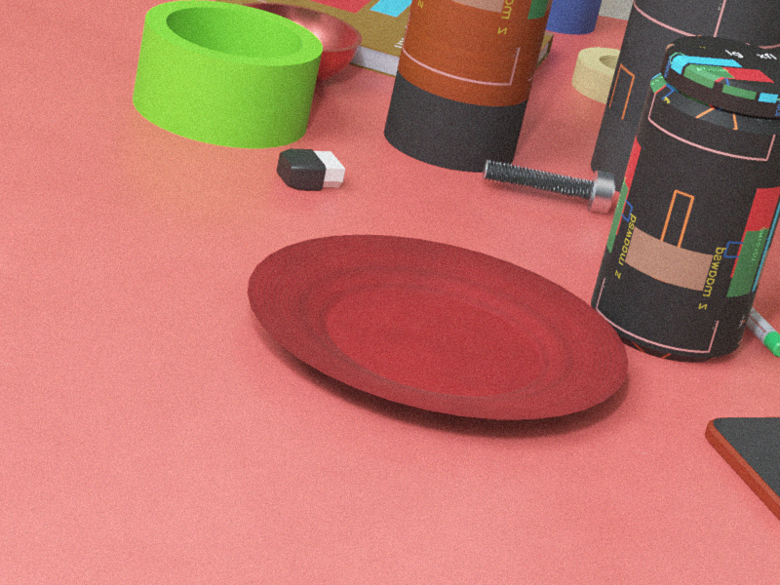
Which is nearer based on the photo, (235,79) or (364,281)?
(364,281)

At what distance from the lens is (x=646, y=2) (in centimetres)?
112.1

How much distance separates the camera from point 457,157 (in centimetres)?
113.0

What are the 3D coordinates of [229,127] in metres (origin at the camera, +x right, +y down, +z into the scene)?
(-0.086, -0.088, 1.092)

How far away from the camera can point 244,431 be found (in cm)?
82.6

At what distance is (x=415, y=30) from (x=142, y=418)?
377 millimetres

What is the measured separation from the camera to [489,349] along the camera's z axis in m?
0.93

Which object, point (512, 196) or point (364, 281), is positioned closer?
point (364, 281)

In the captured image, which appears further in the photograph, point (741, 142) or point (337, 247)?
point (337, 247)

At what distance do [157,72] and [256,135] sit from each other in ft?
0.21

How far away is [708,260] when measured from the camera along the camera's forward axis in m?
0.94

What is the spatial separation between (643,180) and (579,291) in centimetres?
9.4

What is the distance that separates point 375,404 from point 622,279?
157 mm

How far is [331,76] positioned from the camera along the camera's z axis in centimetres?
120.4

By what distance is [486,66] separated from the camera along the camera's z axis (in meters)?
1.11

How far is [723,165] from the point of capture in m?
0.92

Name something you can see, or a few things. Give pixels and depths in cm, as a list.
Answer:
- bolt (557, 183): 111.0 cm

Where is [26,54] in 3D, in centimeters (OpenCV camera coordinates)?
(-20.7, -13.6, 116.1)
